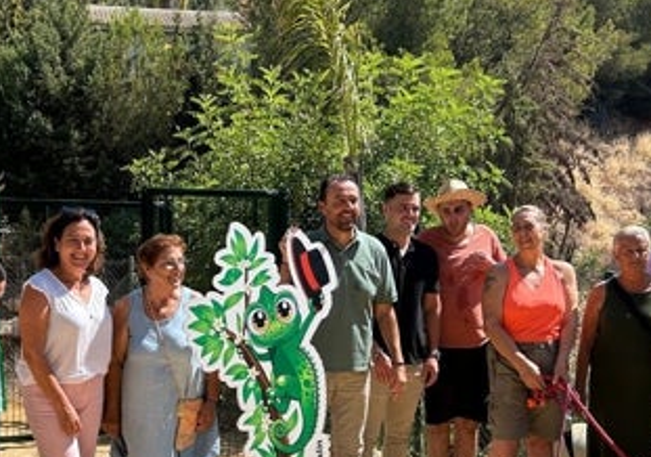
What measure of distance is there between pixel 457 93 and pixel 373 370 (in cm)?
1149

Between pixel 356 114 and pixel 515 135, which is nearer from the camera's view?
pixel 356 114

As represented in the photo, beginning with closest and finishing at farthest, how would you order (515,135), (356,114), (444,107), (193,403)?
(193,403)
(356,114)
(444,107)
(515,135)

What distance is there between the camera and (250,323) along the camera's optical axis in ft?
16.2

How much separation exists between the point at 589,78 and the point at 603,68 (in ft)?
35.5

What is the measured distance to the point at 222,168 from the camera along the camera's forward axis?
39.5 ft

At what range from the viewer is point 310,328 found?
16.7 feet

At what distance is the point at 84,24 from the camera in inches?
914

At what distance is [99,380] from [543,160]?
17.4 metres

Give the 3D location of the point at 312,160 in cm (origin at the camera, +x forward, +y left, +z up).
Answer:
(1185, 15, 78)

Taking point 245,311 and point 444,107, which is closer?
point 245,311

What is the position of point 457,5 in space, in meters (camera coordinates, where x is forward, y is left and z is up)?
(23.48, -2.89, 4.93)

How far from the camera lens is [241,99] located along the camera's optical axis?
12.7 m

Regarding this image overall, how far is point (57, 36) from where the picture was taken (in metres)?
22.3

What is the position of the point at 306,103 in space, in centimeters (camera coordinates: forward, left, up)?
(1273, 24, 153)

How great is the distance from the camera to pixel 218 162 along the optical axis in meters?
12.1

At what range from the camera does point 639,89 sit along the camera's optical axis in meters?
38.5

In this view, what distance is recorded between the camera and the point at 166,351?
4.75 meters

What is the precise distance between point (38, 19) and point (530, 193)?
1173cm

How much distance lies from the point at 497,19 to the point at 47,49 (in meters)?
10.5

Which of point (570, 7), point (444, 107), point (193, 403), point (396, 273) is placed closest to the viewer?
point (193, 403)

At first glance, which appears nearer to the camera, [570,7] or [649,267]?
[649,267]

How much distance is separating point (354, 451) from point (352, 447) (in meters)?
0.03
